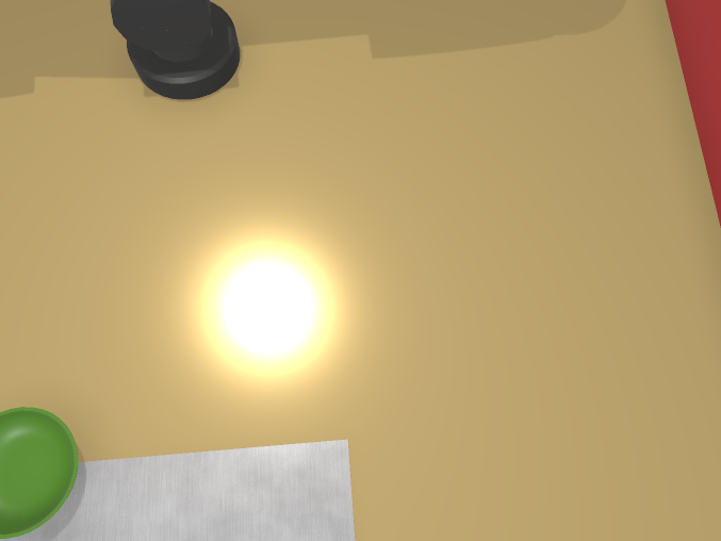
> Can you tell me whether the spot at column 302, row 162 or the bowl at pixel column 13, row 473 is closer to the camera?
The bowl at pixel column 13, row 473.
> I'd like the distance from the camera to the spot at column 21, row 486. I need it in inches. A rough figure will do.
About 20 in.
> Looking at this photo, what's the depth of the spot at column 60, row 507 (inches)? A rough figure will do.
About 19 in.
> What's the z-distance of the spot at column 141, row 23 from the camera (inches)? A rough figure will do.
About 21 in.
> Report the depth value at the spot at column 123, row 30. I need it in inches. A rough figure will do.
About 21 in.
> Let me know the depth of the spot at column 707, row 296. I need it in inches. A rough figure will do.
About 23 in.
> depth of the spot at column 18, row 174
I need it in inches. A rough figure will do.
About 23 in.
